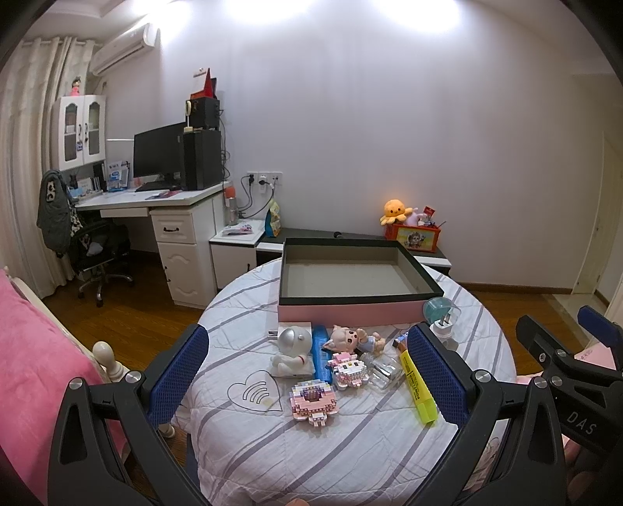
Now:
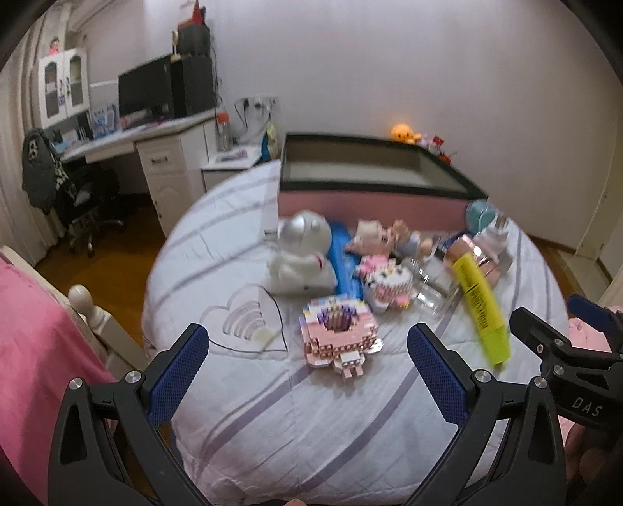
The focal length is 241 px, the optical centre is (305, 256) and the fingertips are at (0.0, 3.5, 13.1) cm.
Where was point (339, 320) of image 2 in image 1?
[313, 394]
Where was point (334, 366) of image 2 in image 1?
[309, 420]
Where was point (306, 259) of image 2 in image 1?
[295, 359]
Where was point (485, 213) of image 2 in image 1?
[438, 309]
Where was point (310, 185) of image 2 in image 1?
[301, 300]
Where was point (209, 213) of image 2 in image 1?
[227, 311]
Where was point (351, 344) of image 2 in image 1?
[318, 408]
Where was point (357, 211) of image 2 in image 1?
[335, 316]
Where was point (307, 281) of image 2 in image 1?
[295, 372]
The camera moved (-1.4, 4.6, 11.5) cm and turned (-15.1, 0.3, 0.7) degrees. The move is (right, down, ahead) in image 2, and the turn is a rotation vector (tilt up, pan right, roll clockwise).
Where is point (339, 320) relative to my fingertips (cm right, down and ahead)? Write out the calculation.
Same point in image 1: (313, 394)
Lens distortion: large, but it mostly cancels out here
Corrected for the turn = (313, 394) rotated by (15.1, -0.3, -0.7) degrees = (312, 319)
Parallax in x = 312 − 339 = -27 px
Pixels from centre = 312 − 305 = 7 px
Depth = (focal length × move right − pixels from centre × move ahead) ÷ parallax = (241 × (-1.4) − 7 × 11.5) ÷ (-27) = (-337.4 − 80.5) ÷ (-27) = -417.9 ÷ (-27) = 15.5 cm
Right of the camera ≈ 2.2 cm
Down from the camera ≈ 4.3 cm
Offset = (right, down, depth) − fingertips = (2.2, 4.3, 15.5) − (0.0, 3.5, 13.1) = (2.2, 0.8, 2.4) cm
Between the fingers? no
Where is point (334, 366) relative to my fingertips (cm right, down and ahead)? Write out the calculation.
Same point in image 1: (309, 420)
Lens distortion: too large to triangulate
Depth by eye ≈ 13.8 cm
Right of the camera ≈ 1.8 cm
Down from the camera ≈ 6.9 cm
Offset = (right, down, depth) − fingertips = (1.8, 6.9, 13.8) − (0.0, 3.5, 13.1) = (1.8, 3.4, 0.7) cm
Between the fingers? no
